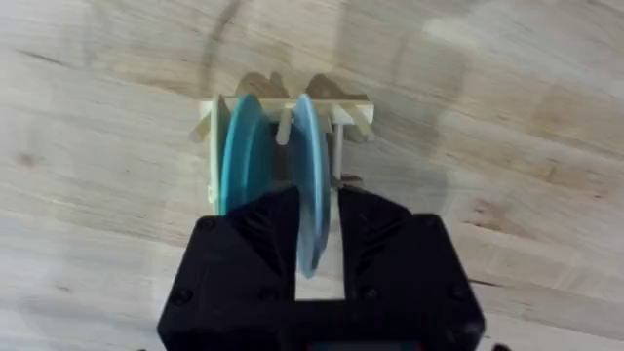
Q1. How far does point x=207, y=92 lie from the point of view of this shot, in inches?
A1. 10.5 in

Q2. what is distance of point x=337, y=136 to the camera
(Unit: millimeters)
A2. 276 mm

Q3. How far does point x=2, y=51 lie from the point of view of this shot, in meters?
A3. 0.250 m

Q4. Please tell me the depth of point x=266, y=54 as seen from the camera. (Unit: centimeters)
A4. 25.6 cm

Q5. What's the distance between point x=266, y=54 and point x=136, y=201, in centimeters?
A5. 16.5 cm

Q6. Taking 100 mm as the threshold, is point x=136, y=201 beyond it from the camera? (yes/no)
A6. yes

